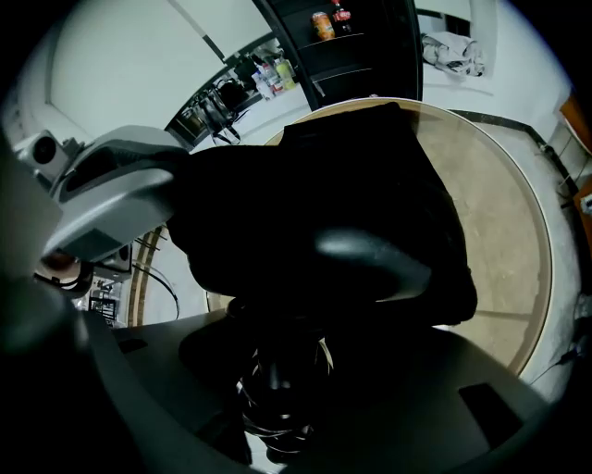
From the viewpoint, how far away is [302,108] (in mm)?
718

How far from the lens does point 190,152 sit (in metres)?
1.196

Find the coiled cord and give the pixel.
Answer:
(281, 432)

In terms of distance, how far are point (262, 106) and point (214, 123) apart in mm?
417

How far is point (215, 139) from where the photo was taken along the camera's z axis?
3.018 feet

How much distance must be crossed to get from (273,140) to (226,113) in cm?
91.7

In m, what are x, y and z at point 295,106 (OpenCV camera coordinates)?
(0.021, -0.800, 0.718)

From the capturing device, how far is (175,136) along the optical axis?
0.989 m

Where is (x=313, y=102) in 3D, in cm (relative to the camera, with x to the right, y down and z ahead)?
(7.4, -46.3, 39.0)

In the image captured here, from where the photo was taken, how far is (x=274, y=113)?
2.510 ft

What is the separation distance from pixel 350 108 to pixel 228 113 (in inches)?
39.36

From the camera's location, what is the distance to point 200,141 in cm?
113.1

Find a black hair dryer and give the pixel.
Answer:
(371, 255)

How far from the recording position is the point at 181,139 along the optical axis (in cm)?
103.7

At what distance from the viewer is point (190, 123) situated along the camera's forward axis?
100.2 cm
